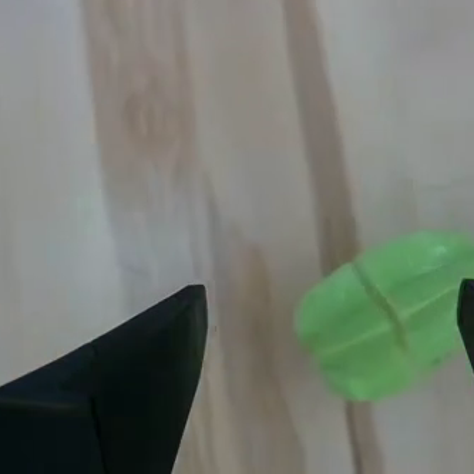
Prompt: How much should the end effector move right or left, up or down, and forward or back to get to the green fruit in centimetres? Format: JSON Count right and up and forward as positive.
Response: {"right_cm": 2.1, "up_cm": -3.2, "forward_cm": 4.5}

